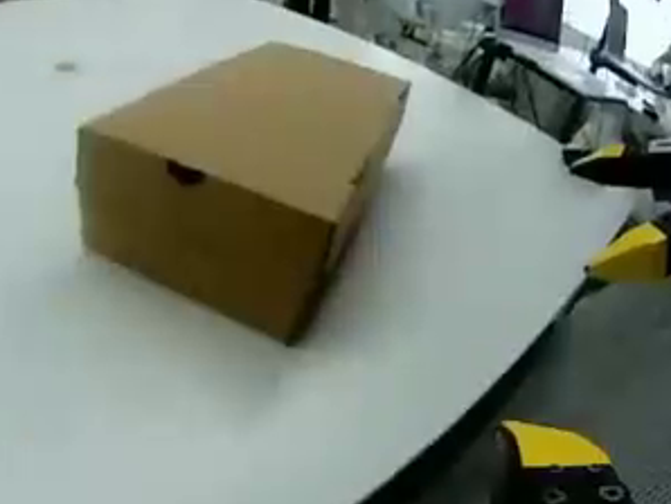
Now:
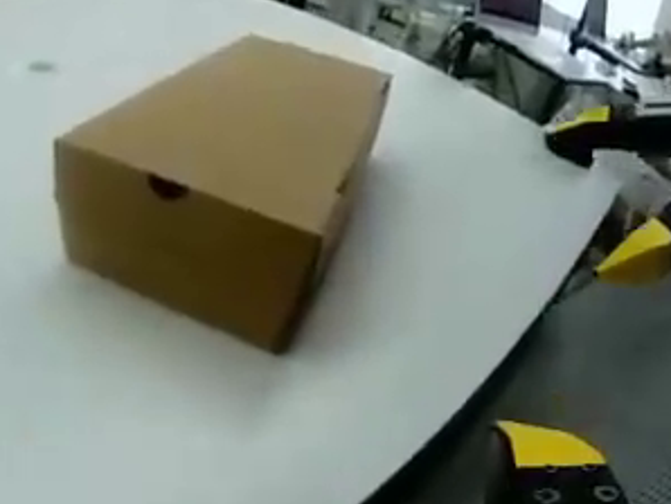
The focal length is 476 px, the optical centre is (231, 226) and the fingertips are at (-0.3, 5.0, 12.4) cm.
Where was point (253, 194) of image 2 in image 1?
[269, 182]
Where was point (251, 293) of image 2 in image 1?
[265, 283]
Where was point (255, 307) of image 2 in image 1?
[269, 297]
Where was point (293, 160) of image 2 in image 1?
[310, 153]
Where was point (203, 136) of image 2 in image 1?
[223, 127]
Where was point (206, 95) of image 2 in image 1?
[227, 92]
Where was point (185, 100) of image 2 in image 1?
[207, 96]
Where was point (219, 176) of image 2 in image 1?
[237, 164]
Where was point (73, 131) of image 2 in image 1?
[96, 120]
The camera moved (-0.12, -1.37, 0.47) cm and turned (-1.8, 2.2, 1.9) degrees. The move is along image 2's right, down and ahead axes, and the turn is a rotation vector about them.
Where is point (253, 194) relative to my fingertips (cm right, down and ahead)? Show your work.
In image 1: (269, 182)
Lens distortion: small
Without the rotation = (269, 182) rotated by (1.8, -2.2, -1.9) degrees = (249, 166)
Shift in y = 166 − 194 = -28 px
Pixels from centre = 166 − 226 = -60 px
Depth = (focal length × move down − pixels from centre × move ahead) / shift = (476 × (-1.37) − (-60) × 0.47) / (-28) = (-652.12 − (-28.2)) / (-28) = -623.92 / (-28) = 22.3 cm
Right of the camera = (x − centre x) × depth / focal length = (253 − 231) × 22.3 / 476 = 1.0 cm
Down from the camera = (y − centre y) × depth / focal length = (194 − 226) × 22.3 / 476 = -1.5 cm
From the fingertips = (right, down, depth) − fingertips = (1.0, -1.5, 22.3) − (-0.3, 5.0, 12.4) = (1.3, -6.5, 9.9) cm
If I closed now, would that point be between the fingertips? no
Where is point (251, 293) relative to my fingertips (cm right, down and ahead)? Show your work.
In image 1: (265, 283)
Lens distortion: small
Without the rotation = (265, 283) rotated by (1.8, -2.2, -1.9) degrees = (248, 267)
Shift in y = 267 − 293 = -26 px
Pixels from centre = 267 − 226 = 41 px
Depth = (focal length × move down − pixels from centre × move ahead) / shift = (476 × (-1.37) − 41 × 0.47) / (-26) = (-652.12 − 19.27) / (-26) = -671.39 / (-26) = 25.8 cm
Right of the camera = (x − centre x) × depth / focal length = (251 − 231) × 25.8 / 476 = 1.1 cm
Down from the camera = (y − centre y) × depth / focal length = (293 − 226) × 25.8 / 476 = 3.6 cm
From the fingertips = (right, down, depth) − fingertips = (1.1, 3.6, 25.8) − (-0.3, 5.0, 12.4) = (1.4, -1.4, 13.4) cm
If I closed now, would that point be between the fingertips? no
